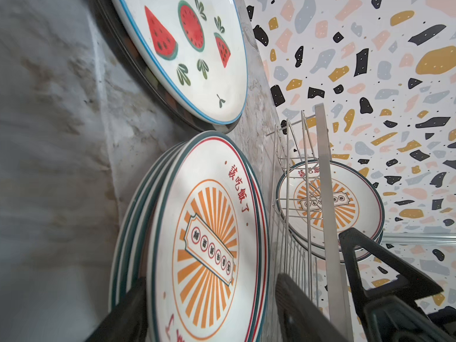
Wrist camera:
Relative to the end effector, the plate @ x=184, y=29 falls on the left.
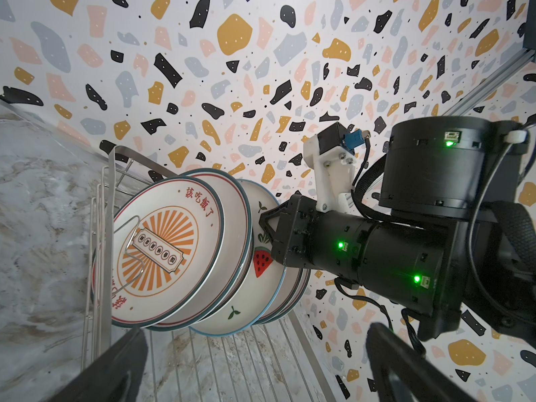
Relative to the end effector, the dish rack @ x=261, y=363 falls on the right.
